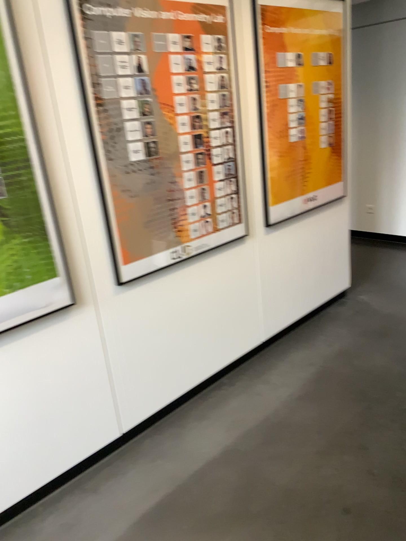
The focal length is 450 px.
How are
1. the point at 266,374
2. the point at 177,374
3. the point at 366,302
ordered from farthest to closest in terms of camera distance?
the point at 366,302 → the point at 266,374 → the point at 177,374

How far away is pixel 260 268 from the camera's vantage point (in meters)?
2.86

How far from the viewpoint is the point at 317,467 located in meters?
2.03

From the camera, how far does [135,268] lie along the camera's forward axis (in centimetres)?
216

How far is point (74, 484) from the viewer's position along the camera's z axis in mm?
2088

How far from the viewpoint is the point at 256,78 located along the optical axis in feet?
8.24

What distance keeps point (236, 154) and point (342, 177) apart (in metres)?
1.22

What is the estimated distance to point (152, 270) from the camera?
224 centimetres

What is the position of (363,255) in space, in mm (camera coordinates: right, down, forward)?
(1635, -90, 4570)

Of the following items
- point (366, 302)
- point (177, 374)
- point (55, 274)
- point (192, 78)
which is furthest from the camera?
point (366, 302)

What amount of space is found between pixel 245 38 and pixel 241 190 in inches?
31.6

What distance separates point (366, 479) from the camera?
76.4 inches

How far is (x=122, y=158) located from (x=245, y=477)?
1518mm

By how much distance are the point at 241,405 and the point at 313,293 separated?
1.19 meters

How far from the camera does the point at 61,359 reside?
6.44 feet

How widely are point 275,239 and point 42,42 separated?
176cm

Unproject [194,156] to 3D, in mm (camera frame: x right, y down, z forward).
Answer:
(-38, -545, 2277)

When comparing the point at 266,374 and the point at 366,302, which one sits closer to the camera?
the point at 266,374

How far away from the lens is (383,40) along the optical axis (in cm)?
434

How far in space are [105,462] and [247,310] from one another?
3.93ft

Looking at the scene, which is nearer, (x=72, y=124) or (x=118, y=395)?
(x=72, y=124)

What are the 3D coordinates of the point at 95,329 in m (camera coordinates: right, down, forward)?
(-0.49, 0.30, 2.06)

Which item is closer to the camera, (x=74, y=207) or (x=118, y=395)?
(x=74, y=207)
